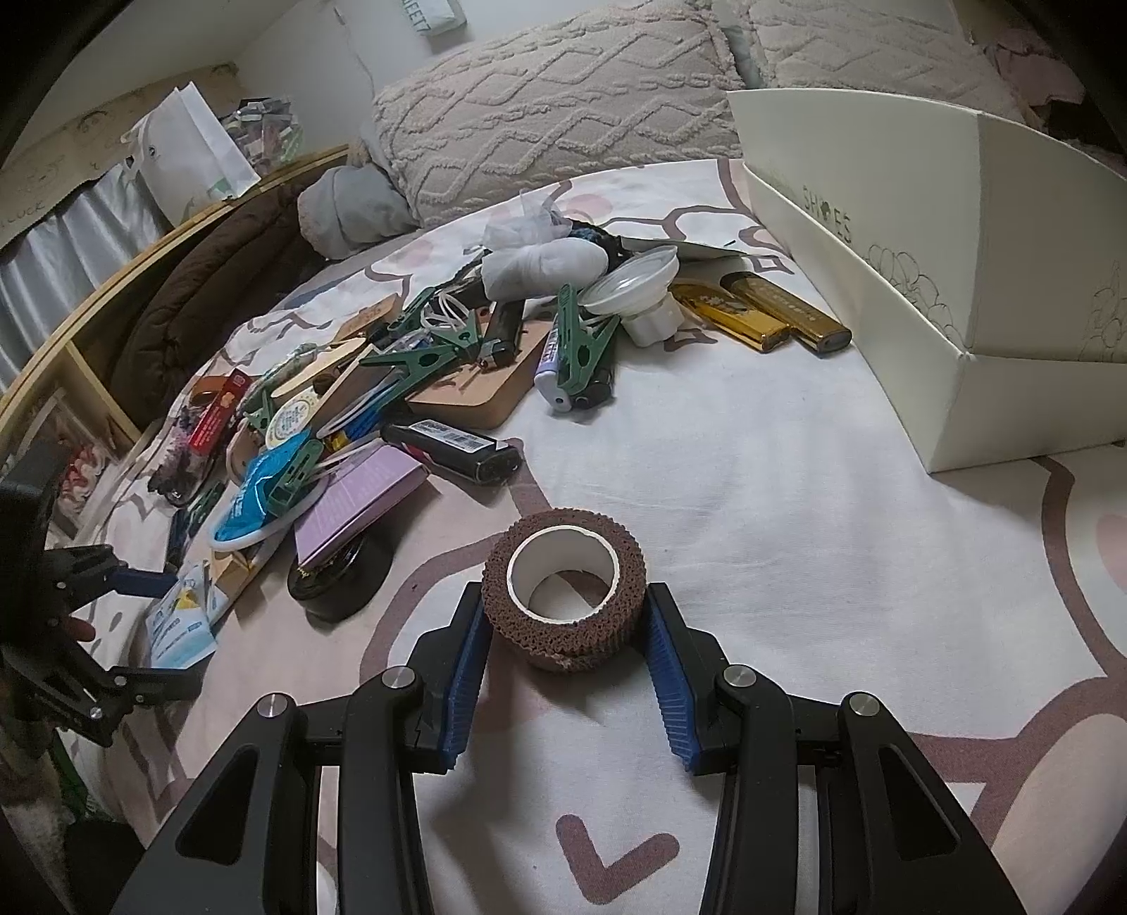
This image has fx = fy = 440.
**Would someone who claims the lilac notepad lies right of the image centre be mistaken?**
Yes.

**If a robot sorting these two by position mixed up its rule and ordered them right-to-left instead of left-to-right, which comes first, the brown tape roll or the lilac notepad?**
The brown tape roll.

